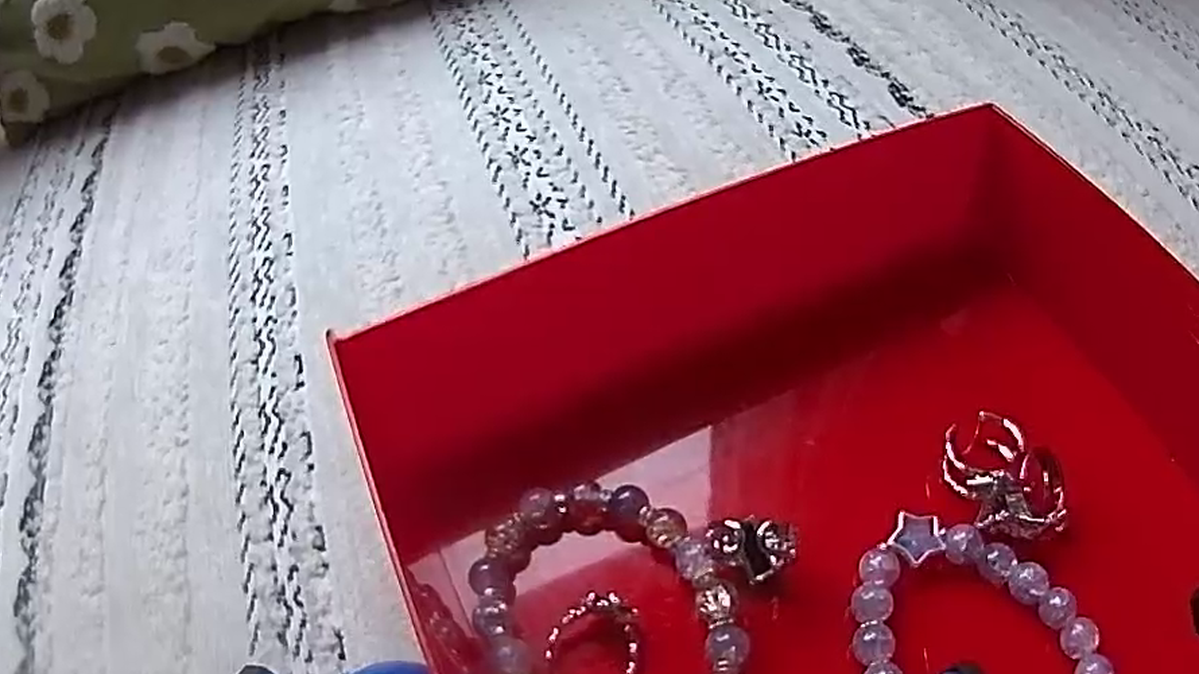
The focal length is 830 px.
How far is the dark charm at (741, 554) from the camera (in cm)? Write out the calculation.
Physical size ≈ 2.0 cm
Edges: (710, 554), (795, 554)
Apparent size = 795 − 710 = 85 px
Depth = focal length × physical size / apparent size = 830 × 2.0 / 85 = 19.5 cm
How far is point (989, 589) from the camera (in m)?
0.18
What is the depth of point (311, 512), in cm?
22.5
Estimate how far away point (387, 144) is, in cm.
32.1
